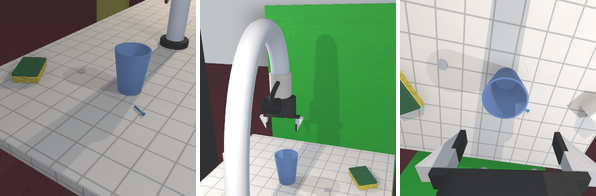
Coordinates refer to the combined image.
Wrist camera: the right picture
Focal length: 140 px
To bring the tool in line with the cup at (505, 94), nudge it left.
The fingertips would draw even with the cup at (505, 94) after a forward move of 17.4 centimetres.
